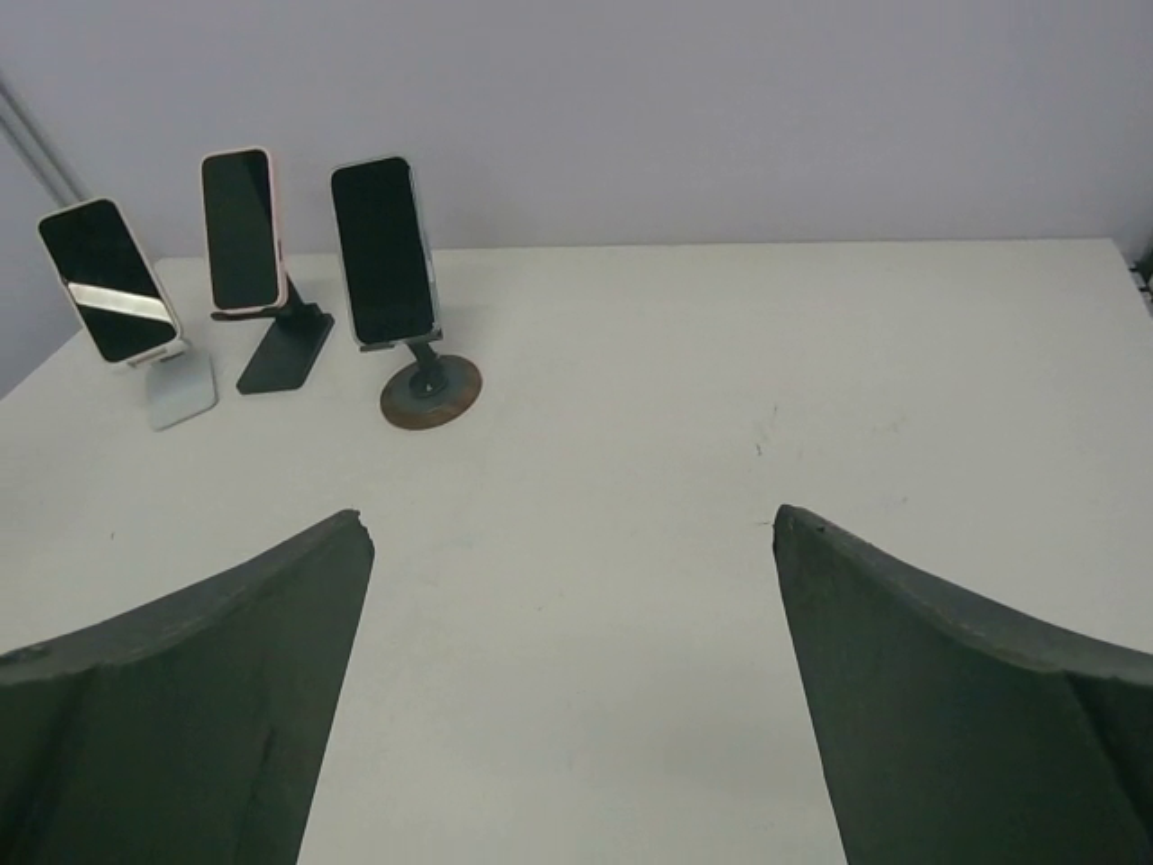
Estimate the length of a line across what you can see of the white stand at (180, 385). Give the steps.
True size ~ 6.6 cm
Edges: (148, 400), (211, 373)
Apparent size = sqrt((211 - 148)**2 + (400 - 373)**2) = 69 px
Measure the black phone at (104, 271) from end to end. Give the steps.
True size ~ 14.9 cm
Edges: (72, 207), (147, 357)
Apparent size = sqrt((147 - 72)**2 + (357 - 207)**2) = 168 px
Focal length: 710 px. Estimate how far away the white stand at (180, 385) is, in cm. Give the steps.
Depth = focal length * true size / apparent size = 710 * 6.6 / 69 = 67.9 cm
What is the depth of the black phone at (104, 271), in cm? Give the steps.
Depth = focal length * true size / apparent size = 710 * 14.9 / 168 = 63.0 cm
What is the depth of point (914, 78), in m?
0.583
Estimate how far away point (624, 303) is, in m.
0.681
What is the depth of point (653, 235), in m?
0.749
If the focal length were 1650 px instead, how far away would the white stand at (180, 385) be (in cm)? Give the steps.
Depth = focal length * true size / apparent size = 1650 * 6.6 / 69 = 157.8 cm
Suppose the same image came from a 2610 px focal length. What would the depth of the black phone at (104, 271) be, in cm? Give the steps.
Depth = focal length * true size / apparent size = 2610 * 14.9 / 168 = 231.5 cm
